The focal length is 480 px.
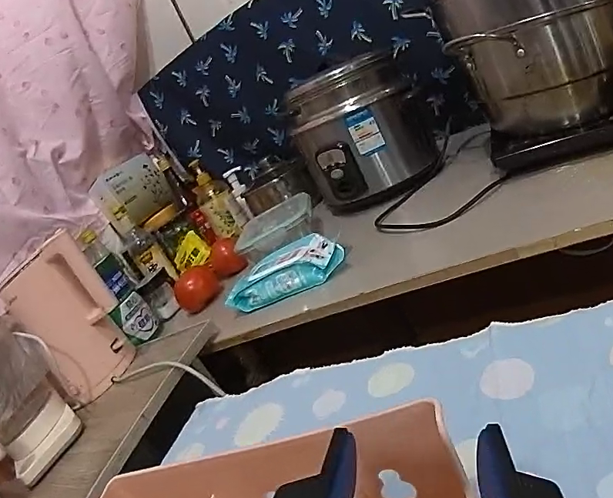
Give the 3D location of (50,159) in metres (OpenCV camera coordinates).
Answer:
(-0.618, -0.229, 1.010)

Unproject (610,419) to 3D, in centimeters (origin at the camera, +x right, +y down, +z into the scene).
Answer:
(19.8, 11.0, 25.4)

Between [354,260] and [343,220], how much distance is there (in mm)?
220

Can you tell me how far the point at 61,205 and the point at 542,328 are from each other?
1.032 metres

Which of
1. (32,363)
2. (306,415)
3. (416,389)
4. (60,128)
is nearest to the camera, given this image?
(416,389)

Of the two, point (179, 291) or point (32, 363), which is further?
point (179, 291)

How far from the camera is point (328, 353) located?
0.670m

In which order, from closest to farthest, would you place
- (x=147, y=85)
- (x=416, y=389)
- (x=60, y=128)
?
(x=416, y=389) < (x=60, y=128) < (x=147, y=85)

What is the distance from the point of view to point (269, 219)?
0.900m

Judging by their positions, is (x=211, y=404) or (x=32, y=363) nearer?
(x=211, y=404)

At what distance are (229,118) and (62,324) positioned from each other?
0.723m

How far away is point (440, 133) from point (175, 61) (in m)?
0.712

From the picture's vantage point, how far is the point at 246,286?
0.710 m

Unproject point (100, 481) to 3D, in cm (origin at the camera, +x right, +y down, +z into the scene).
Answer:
(-24.9, 24.5, 46.2)

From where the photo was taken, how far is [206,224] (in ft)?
3.622

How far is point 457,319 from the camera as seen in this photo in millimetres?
589

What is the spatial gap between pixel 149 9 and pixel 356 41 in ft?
2.220

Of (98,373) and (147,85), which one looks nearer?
(98,373)

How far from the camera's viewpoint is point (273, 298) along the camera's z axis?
69.5 cm

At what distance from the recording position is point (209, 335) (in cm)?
70.2

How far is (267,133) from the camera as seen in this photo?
1.218 m

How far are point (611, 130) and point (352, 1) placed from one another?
2.097 ft

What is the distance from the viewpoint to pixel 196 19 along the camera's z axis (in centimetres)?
121.3
